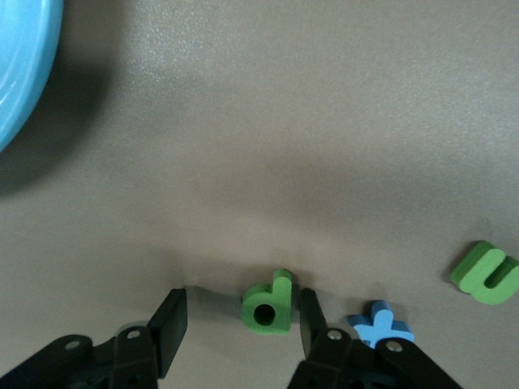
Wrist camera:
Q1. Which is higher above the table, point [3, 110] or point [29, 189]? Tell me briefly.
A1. The one that's higher is point [3, 110].

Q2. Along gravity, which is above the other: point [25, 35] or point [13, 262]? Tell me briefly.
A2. Of point [25, 35] and point [13, 262], point [25, 35] is higher.

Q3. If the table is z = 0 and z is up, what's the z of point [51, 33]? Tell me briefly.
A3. Relative to the table, the height of point [51, 33] is 0.025 m.

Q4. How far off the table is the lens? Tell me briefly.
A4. The camera is 0.135 m above the table.

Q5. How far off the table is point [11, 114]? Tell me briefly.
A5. Relative to the table, the height of point [11, 114] is 0.028 m.

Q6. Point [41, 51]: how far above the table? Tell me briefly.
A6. Measured up from the table, point [41, 51] is at 0.027 m.

